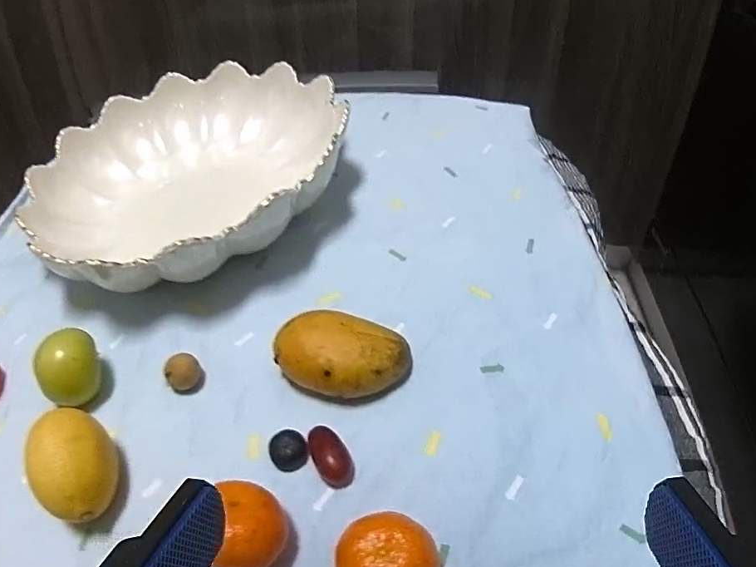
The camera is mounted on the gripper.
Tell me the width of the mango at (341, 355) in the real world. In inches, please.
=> 1.9
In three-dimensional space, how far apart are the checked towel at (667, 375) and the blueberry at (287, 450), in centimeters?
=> 23.1
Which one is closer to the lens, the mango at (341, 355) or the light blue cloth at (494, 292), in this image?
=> mango
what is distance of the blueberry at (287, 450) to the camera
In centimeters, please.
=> 25.0
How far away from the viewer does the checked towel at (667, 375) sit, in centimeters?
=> 30.2
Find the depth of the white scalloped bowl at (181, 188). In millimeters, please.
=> 406
